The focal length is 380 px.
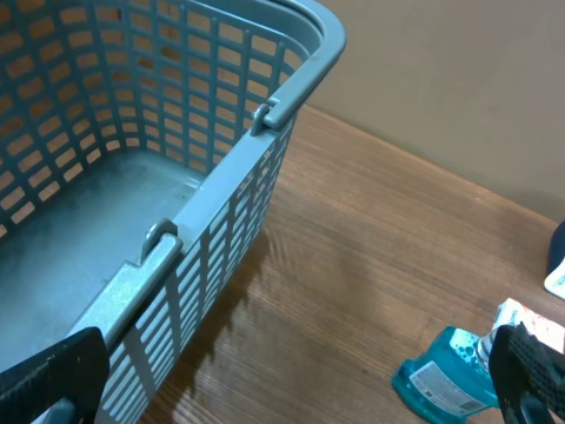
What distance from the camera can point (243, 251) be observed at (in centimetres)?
41.7

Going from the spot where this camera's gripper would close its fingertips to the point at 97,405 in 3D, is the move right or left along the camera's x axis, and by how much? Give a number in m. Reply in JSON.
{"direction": "left", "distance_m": 0.049}

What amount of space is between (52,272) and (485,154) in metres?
0.625

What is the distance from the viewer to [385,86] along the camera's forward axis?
620mm

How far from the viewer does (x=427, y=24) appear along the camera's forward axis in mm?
527

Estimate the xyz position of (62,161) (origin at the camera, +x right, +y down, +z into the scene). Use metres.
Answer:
(-0.266, -0.061, 0.474)

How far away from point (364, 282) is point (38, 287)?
0.365m

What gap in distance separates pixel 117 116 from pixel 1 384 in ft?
1.541

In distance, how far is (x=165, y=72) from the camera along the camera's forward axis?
1.410 feet

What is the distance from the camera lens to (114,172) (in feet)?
1.648

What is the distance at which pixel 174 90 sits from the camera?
0.443 meters

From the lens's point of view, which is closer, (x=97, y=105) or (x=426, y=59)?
(x=97, y=105)

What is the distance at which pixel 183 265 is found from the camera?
0.758ft

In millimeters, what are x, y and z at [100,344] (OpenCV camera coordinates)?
(-44, 32, 95)

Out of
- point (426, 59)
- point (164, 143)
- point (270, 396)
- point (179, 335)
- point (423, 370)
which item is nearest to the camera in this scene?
point (179, 335)

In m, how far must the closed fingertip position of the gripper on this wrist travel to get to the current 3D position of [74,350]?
0.050

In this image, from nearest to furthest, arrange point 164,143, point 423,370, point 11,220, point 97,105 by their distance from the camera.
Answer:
point 423,370, point 11,220, point 97,105, point 164,143

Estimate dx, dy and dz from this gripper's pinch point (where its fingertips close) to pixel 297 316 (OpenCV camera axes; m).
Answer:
(0.014, 0.088, 0.351)

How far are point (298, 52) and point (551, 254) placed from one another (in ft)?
1.514

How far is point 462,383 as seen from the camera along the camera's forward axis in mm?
306

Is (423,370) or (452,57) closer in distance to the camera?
(423,370)

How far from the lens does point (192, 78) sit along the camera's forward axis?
428 millimetres

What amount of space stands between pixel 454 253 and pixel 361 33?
36.1cm

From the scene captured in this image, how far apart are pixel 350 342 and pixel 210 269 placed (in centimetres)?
21.7

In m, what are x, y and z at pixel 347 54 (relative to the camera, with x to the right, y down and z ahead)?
(0.107, -0.257, 0.617)

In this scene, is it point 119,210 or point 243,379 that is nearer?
point 243,379

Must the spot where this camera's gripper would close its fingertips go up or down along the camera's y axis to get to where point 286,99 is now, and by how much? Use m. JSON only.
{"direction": "up", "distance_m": 0.102}
